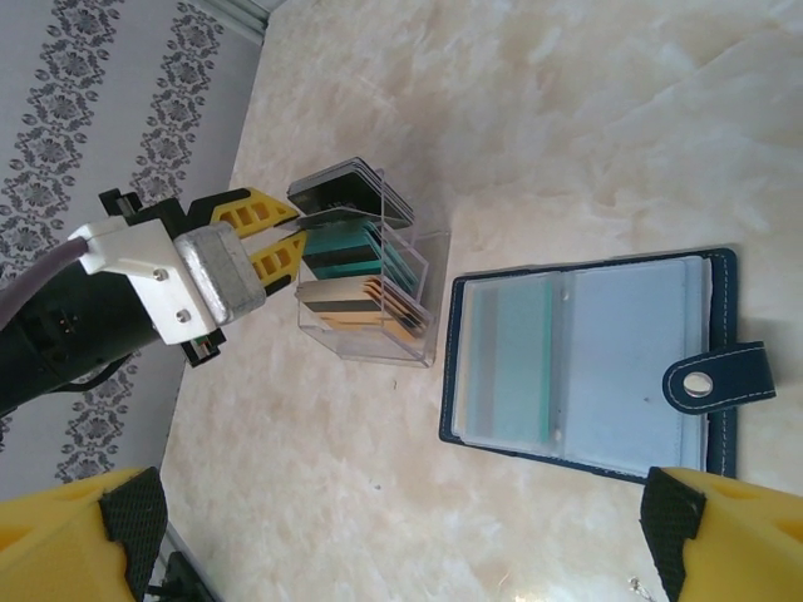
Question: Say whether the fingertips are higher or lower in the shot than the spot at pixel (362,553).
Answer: higher

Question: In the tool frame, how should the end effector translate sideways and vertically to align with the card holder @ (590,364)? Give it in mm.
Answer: right: 91 mm; down: 57 mm

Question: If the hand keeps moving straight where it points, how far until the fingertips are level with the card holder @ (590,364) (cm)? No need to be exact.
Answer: 13 cm

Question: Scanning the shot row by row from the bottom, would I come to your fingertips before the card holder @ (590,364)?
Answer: yes

